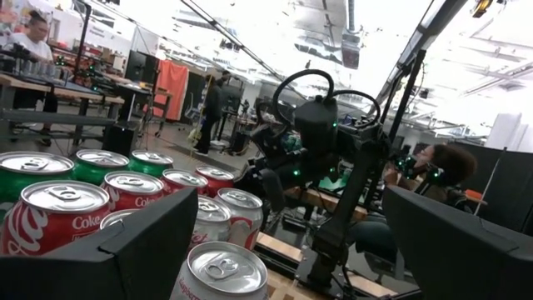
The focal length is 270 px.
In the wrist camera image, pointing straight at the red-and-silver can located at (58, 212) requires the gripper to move down.
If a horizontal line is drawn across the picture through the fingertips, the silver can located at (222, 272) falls below it.
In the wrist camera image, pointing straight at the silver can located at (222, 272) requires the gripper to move down.
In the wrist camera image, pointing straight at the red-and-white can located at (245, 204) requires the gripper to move down.
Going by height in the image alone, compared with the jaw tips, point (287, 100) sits higher.
